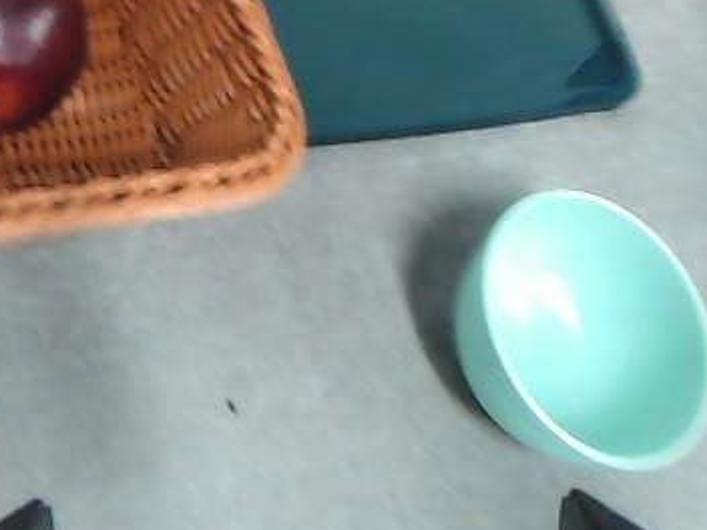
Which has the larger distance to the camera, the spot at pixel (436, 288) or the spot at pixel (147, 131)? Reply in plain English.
Looks like the spot at pixel (436, 288).

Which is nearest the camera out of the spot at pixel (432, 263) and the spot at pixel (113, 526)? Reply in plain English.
The spot at pixel (113, 526) is closest.

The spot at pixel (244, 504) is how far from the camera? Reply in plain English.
The depth is 33.8 centimeters.

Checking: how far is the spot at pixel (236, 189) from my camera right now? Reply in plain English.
The depth is 31.6 centimeters.

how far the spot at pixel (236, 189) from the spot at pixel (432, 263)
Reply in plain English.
Approximately 13.8 centimeters.

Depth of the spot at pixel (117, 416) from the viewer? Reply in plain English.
Around 32.8 centimeters.

